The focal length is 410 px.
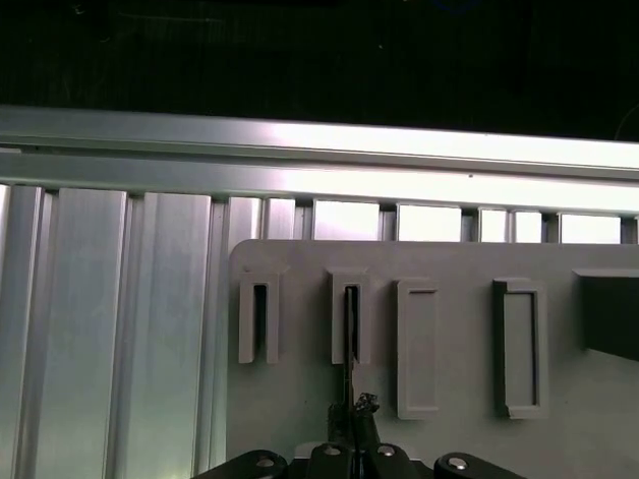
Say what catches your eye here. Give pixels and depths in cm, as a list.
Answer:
- grey holder plate (451, 441): 17.9 cm

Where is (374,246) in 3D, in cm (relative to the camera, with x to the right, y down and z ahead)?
(2.5, 0.3, 18.3)

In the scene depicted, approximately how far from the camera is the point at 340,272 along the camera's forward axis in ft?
0.547

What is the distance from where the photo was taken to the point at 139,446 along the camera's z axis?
0.179 metres

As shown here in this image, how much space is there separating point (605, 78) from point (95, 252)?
1.263 metres

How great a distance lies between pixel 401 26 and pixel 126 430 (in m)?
1.080

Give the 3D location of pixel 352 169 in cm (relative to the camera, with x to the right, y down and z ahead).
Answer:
(1.6, -3.3, 19.2)

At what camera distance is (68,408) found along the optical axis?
0.179 metres

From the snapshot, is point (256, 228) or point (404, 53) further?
point (404, 53)

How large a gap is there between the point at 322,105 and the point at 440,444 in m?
0.911

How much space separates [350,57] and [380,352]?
0.961 metres

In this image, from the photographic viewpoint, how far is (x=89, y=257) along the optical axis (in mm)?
183

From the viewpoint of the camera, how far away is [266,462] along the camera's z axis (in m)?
0.102

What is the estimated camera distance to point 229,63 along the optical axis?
98.0 cm

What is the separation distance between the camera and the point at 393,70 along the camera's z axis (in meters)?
1.002

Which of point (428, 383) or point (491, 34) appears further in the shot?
point (491, 34)

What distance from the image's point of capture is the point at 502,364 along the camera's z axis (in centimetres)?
17.6
